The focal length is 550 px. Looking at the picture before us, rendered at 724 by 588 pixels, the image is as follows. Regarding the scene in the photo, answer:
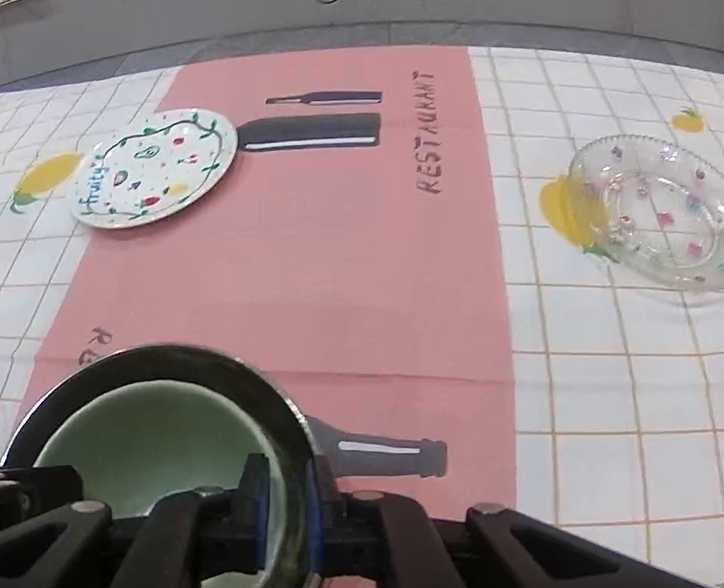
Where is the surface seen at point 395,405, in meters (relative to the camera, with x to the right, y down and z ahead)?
(0.017, 0.056, 0.280)

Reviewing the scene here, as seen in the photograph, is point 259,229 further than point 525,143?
No

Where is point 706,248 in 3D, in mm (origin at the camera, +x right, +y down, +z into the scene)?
(236, -35, 325)

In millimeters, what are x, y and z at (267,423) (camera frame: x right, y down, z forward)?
(-29, 40, 165)

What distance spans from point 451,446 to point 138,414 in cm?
15.3

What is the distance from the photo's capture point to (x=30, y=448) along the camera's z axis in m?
0.166

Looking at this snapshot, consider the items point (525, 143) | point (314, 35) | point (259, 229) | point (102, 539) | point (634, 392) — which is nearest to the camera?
point (102, 539)

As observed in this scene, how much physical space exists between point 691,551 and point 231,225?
34.1cm

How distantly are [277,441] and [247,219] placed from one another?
0.236 metres

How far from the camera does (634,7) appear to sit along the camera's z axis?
4.072ft

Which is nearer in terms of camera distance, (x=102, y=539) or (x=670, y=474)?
(x=102, y=539)

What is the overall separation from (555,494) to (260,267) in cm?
21.8

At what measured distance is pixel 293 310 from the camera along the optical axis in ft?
1.055

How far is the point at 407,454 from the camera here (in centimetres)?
26.3

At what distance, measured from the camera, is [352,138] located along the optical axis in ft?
1.364

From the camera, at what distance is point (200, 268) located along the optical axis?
347 mm

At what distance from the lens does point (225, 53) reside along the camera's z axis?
1.366m

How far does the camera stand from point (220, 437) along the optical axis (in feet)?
0.562

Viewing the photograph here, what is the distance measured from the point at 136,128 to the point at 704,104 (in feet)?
1.726

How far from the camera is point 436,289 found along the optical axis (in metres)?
0.323

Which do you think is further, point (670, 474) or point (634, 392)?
point (634, 392)

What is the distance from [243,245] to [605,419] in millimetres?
244

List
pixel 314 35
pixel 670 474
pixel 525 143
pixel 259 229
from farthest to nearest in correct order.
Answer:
1. pixel 314 35
2. pixel 525 143
3. pixel 259 229
4. pixel 670 474
